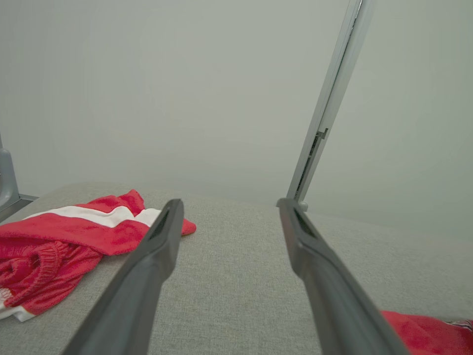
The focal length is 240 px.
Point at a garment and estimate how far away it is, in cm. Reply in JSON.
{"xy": [21, 262], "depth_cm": 21.0}
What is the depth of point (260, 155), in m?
0.78
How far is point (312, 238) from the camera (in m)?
0.08
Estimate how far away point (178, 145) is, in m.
0.76
